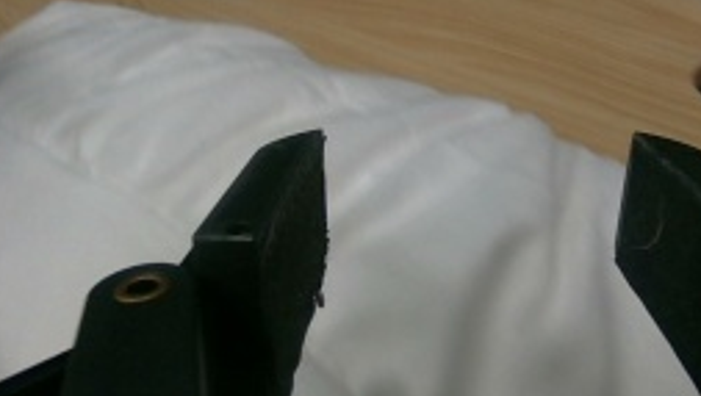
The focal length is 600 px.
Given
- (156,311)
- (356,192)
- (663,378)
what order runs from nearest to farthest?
(156,311)
(663,378)
(356,192)

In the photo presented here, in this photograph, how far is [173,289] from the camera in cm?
7.3

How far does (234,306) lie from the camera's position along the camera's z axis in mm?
77

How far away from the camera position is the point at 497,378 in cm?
22.6

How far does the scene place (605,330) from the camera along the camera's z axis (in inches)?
9.06

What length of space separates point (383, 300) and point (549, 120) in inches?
5.45

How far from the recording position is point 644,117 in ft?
1.000

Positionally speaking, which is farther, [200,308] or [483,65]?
[483,65]

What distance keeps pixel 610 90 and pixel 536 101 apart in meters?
0.043

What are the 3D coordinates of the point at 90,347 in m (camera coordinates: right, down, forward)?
(-0.026, 0.015, 0.065)

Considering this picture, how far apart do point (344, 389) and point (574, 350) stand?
8.9cm

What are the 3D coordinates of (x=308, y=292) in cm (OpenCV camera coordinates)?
(-0.6, 1.5, 9.9)

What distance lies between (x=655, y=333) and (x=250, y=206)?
0.657 ft

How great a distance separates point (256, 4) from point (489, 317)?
29.9cm

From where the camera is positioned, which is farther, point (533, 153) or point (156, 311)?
point (533, 153)

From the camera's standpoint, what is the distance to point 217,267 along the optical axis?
0.076 m

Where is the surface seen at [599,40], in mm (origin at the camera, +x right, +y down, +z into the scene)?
(155, -98, 354)

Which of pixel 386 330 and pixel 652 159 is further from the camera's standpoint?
pixel 386 330

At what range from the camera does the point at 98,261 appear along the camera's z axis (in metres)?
0.270

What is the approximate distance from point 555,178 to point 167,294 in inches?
9.51

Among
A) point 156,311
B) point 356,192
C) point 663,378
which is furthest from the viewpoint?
point 356,192

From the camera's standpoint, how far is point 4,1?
1.594 feet

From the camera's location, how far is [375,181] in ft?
0.965
